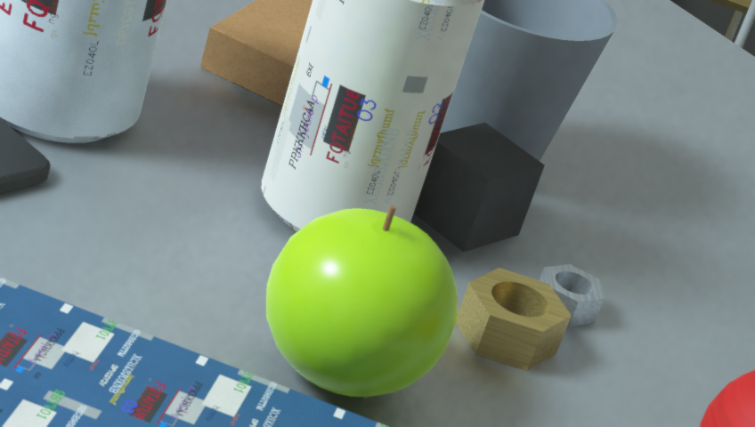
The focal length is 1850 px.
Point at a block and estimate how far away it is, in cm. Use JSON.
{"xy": [477, 187], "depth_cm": 80.9}
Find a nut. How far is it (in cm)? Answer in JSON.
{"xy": [512, 318], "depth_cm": 74.8}
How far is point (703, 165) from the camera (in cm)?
96.5
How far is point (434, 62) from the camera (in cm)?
75.2
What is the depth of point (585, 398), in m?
0.751
